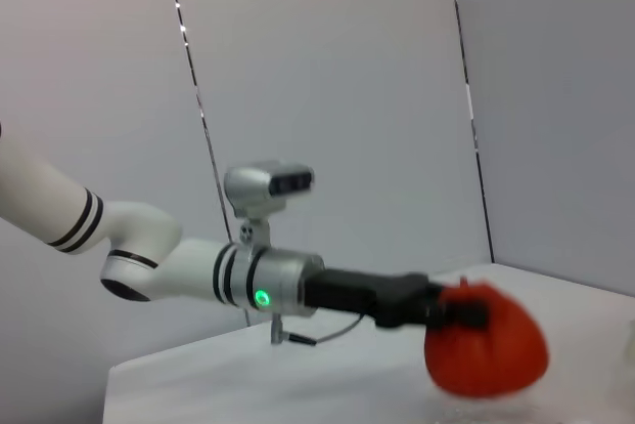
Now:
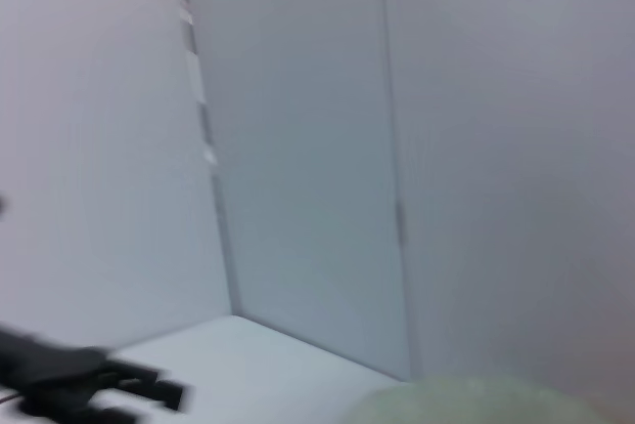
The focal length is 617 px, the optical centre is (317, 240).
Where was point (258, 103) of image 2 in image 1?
[539, 37]
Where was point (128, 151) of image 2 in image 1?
[405, 108]
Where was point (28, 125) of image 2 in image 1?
[322, 89]
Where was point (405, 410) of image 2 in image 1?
out of view
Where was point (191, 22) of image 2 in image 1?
out of view
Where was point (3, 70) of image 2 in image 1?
[303, 41]
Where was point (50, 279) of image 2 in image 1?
[339, 227]
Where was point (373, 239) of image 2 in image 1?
out of view
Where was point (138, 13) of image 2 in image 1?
out of view
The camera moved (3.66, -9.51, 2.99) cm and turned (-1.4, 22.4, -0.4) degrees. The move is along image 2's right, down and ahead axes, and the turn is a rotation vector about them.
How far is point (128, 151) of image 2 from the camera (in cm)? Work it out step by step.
In image 1: (405, 108)
Lens distortion: small
Without the rotation = (405, 108) rotated by (1.4, -22.4, 0.4) degrees = (161, 89)
Shift in y = 89 − 151 = -62 px
Pixels from centre = 89 − 240 = -151 px
Depth = (focal length × move down − pixels from centre × move ahead) ÷ shift = (617 × (-9.51) − (-151) × 2.99) ÷ (-62) = (-5867.67 − (-451.49)) ÷ (-62) = -5416.18 ÷ (-62) = 87.4 cm
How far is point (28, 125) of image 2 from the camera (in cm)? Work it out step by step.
In image 1: (322, 89)
Lens distortion: small
Without the rotation = (322, 89) rotated by (1.4, -22.4, 0.4) degrees = (69, 59)
Shift in y = 59 − 125 = -66 px
Pixels from centre = 59 − 240 = -181 px
Depth = (focal length × move down − pixels from centre × move ahead) ÷ shift = (617 × (-9.51) − (-181) × 2.99) ÷ (-66) = (-5867.67 − (-541.19)) ÷ (-66) = -5326.48 ÷ (-66) = 80.7 cm
